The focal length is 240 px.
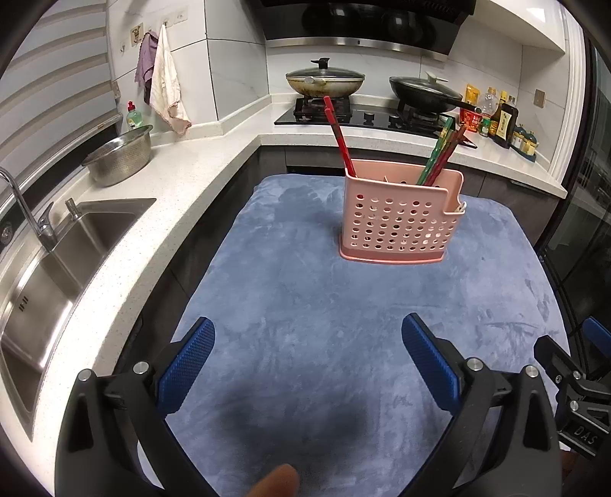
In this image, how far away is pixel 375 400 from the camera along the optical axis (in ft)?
0.732

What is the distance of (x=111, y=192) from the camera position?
0.492 m

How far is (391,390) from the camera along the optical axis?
0.229 m

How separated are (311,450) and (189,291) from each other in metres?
0.379

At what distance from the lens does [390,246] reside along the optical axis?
34.6 centimetres

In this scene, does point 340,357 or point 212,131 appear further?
point 212,131

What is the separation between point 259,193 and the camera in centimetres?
51.5

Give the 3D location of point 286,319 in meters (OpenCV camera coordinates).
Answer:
(-0.027, 0.096, 0.305)

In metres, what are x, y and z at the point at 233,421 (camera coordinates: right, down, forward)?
(-0.085, 0.201, 0.208)

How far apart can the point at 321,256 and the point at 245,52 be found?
3.050 ft

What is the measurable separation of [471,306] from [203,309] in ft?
1.357

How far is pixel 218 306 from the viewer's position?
0.321 metres

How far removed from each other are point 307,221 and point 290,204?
0.066 metres

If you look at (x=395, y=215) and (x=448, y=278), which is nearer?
(x=395, y=215)

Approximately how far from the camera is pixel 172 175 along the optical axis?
50.4 centimetres

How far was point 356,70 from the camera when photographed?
0.910 metres

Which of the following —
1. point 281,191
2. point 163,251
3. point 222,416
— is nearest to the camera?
point 222,416

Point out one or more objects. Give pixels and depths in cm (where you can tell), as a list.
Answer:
- steel sink (57, 268)
- pink perforated utensil holder (399, 218): 30.5 cm
- blue mat (325, 306): 31.7 cm
- metal bowl (120, 157): 48.2 cm
- white counter (153, 214): 38.4 cm
